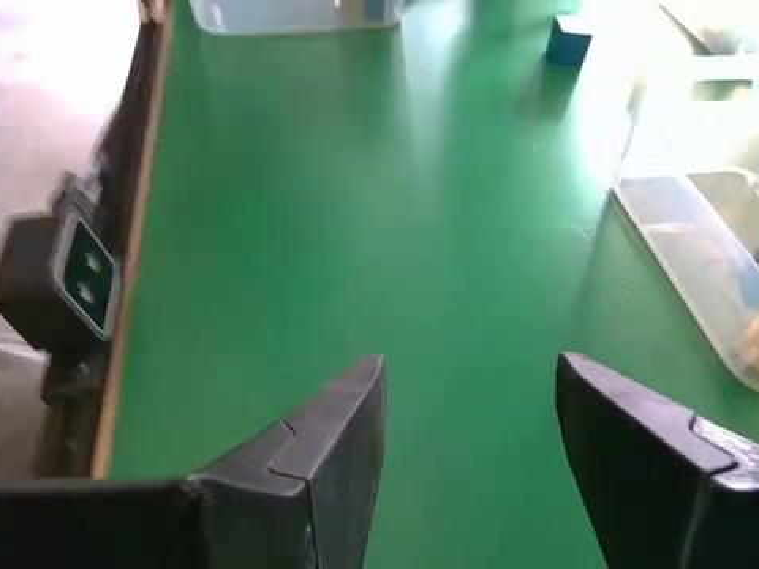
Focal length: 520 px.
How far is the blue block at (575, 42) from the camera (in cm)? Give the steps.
Real size ≈ 3.4 cm
Opposite edges: (551, 37), (589, 46)
Apparent size = √((589 − 551)² + (46 − 37)²) = 39 px
Depth = focal length × real size ÷ apparent size = 520 × 3.4 ÷ 39 = 45.3 cm
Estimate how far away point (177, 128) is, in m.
0.35
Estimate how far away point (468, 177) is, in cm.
34.4
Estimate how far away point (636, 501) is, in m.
0.07
